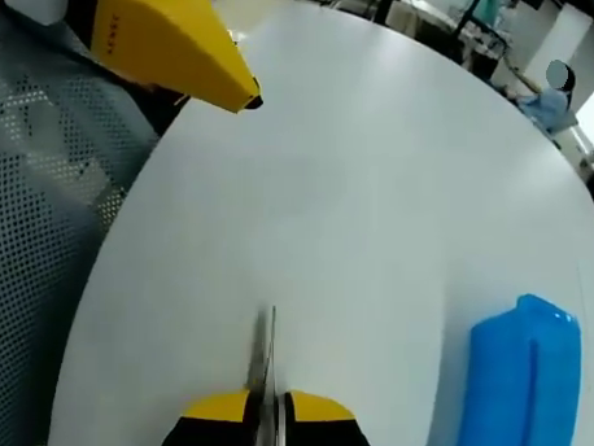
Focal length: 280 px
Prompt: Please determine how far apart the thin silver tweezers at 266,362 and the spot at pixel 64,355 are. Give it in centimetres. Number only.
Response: 11.2

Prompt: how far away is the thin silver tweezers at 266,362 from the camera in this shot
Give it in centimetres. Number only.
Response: 12.0

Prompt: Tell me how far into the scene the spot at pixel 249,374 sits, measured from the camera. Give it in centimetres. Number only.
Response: 11.6

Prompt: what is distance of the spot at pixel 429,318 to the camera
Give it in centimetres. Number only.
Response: 15.4

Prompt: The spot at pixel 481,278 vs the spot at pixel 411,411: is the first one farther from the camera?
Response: yep

